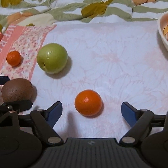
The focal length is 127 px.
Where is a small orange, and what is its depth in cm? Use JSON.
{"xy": [88, 102], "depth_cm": 16.0}
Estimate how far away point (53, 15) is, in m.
0.632
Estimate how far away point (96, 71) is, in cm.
21.9
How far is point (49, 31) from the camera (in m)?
0.317
